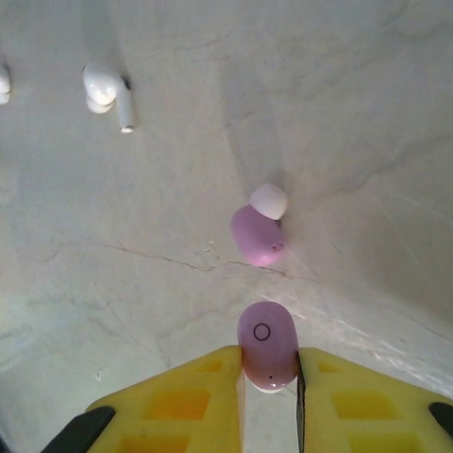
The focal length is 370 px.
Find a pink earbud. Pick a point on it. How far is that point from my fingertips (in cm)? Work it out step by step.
Where the fingertips would meet: at (270, 367), depth ≈ 9.3 cm
Pink earbud: at (268, 343), depth ≈ 8.8 cm
Ahead = object depth − fingertip depth = 8.8 − 9.3 = -0.5 cm
Right of the fingertips ≈ -0.1 cm
Down from the fingertips ≈ -0.8 cm
Distance = √(ahead² + right² + down²) = √((-0.5)² + (-0.1)² + (-0.8)²) = 0.9 cm
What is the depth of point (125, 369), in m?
0.205
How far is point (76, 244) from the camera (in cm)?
21.5
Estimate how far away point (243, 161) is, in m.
0.136
